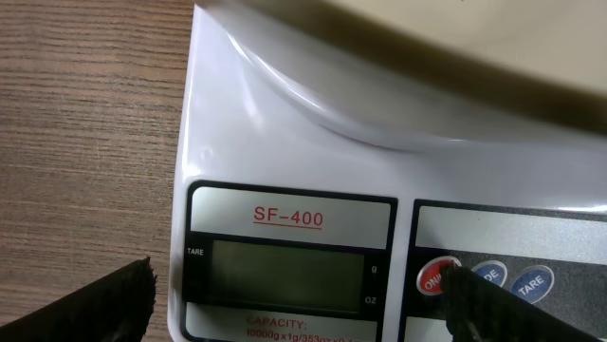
(1) Which is closest to the camera between the surface at (139, 203) and the surface at (314, 115)?
Solution: The surface at (314, 115).
(2) Could you estimate how far the button @ (433, 278) is from the camera?
Solution: 0.099 m.
(3) Estimate depth: the scale @ (284, 151).
Solution: 0.100 m.
(4) How far away from the viewer does the surface at (99, 198) sit?
Solution: 0.125 m.
(5) What's the camera's distance to the surface at (57, 19)?
Solution: 0.131 m.
(6) i need the depth for the surface at (266, 257)
Solution: 0.101 m.
(7) If I'm looking through this camera, how far away is the surface at (450, 209)?
Solution: 0.098 m.
